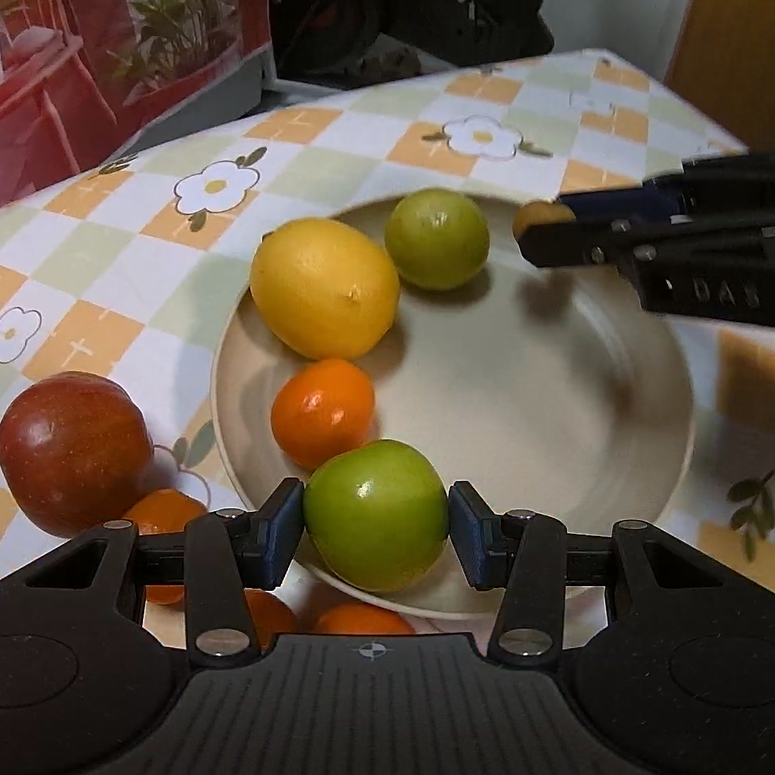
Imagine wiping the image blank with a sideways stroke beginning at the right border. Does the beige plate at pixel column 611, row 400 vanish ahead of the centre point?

Yes.

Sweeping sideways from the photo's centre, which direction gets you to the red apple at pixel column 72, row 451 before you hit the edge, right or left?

Left.

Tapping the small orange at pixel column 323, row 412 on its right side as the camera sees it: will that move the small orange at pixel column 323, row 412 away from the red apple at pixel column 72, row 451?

No.

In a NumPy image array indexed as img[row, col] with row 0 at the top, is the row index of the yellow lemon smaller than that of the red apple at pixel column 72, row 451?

Yes.

